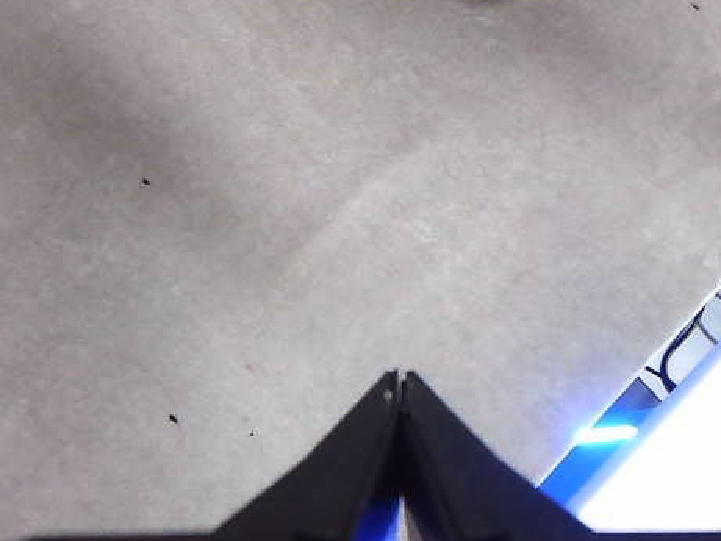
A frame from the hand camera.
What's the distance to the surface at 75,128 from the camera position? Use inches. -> 15.0 in
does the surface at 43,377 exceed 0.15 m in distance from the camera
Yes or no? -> yes
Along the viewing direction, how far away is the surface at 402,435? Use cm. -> 11.2 cm
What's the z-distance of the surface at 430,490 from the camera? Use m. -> 0.092 m
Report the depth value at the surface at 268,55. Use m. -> 0.400 m
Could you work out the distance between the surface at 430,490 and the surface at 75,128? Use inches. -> 13.6 in
